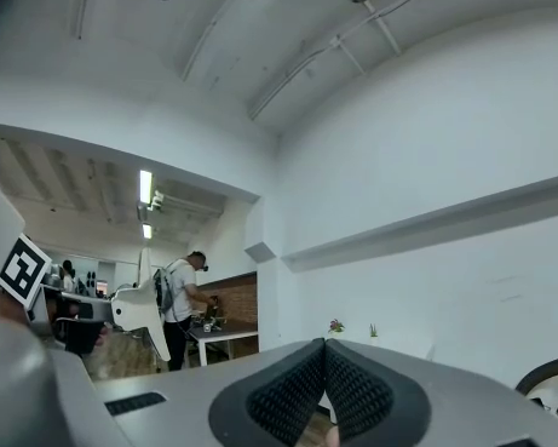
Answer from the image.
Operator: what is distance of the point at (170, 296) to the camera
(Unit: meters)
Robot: Approximately 2.14m.
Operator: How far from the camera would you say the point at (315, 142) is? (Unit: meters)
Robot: It's roughly 1.84m from the lens.
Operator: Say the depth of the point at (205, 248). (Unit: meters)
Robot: 4.67m from the camera.
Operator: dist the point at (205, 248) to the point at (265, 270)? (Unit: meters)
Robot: I'd say 3.21m.
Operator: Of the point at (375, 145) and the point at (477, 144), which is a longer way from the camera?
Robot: The farther one is the point at (375, 145).
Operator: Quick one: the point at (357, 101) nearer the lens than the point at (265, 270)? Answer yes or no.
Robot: Yes
